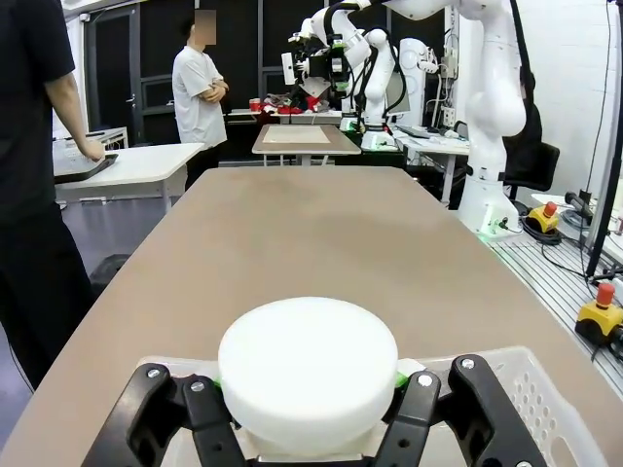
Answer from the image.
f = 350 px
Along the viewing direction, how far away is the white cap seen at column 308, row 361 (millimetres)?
94 millimetres
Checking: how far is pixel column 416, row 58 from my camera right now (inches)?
113.9 inches
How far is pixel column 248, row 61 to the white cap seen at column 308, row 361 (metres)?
4.694 metres
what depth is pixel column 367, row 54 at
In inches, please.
33.5 inches
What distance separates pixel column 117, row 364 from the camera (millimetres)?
299 millimetres
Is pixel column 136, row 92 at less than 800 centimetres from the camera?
yes
